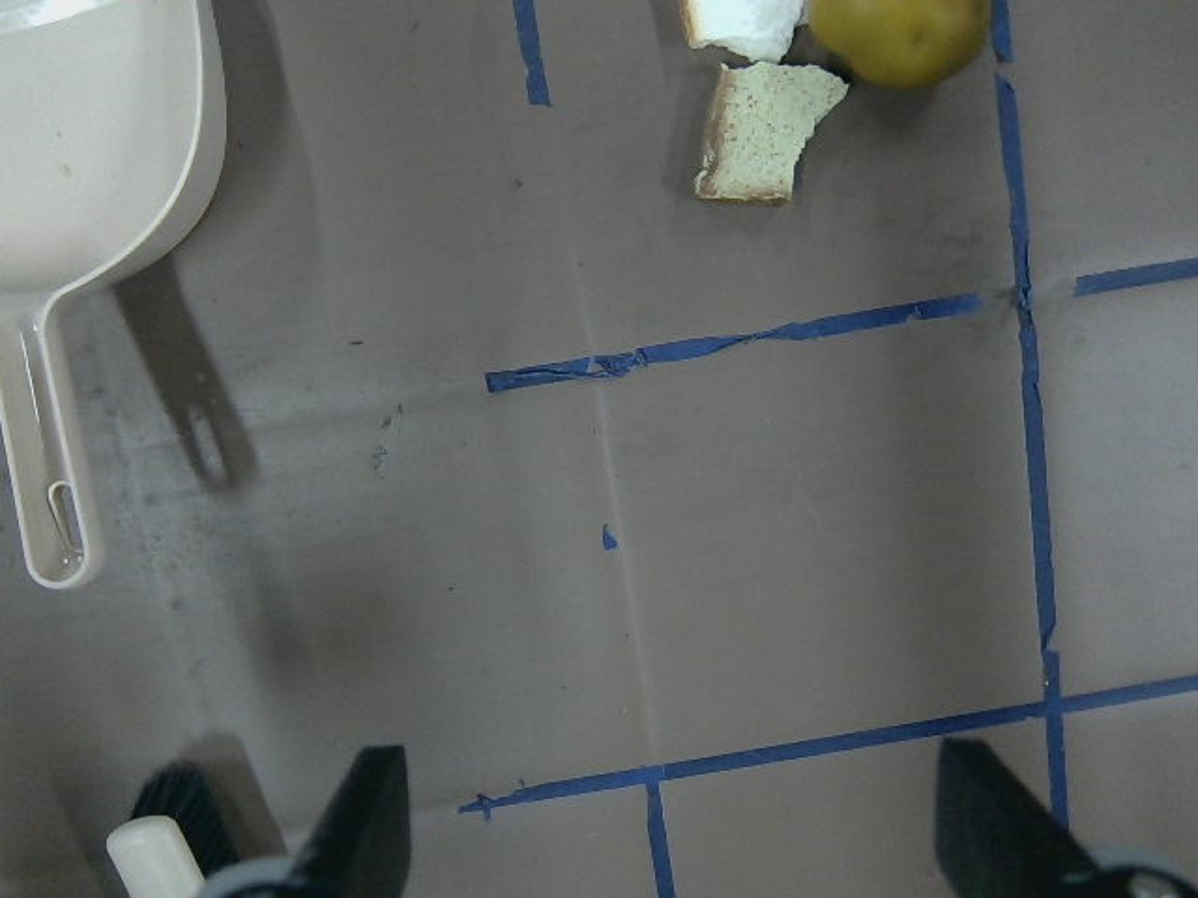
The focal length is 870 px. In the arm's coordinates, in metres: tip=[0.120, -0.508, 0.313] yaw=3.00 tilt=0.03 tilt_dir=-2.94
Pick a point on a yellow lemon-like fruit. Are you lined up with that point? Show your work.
Yellow lemon-like fruit: pixel (895, 42)
Going straight down, the gripper lands at: (611, 496)
Offset right in the picture ≈ 0.132 m
Offset up in the picture ≈ 0.216 m
Picture right, in the arm's axes = (cos(yaw), sin(yaw)) = (cos(3.00), sin(3.00)) = (-0.990, 0.141)
Picture up, in the arm's axes = (-sin(yaw), cos(yaw)) = (-0.141, -0.990)
Move = offset right * picture right + offset up * picture up = 0.132 * (-0.990, 0.141) + 0.216 * (-0.141, -0.990) = (-0.161, -0.195) m
New position = tip + move = (0.120, -0.508) + (-0.161, -0.195) = (-0.041, -0.703) m
Distance to move = sqrt((-0.161)^2 + (-0.195)^2) = 0.253 m
Lined up (within 0.02 m)? 0.253 >= 0.02, so no
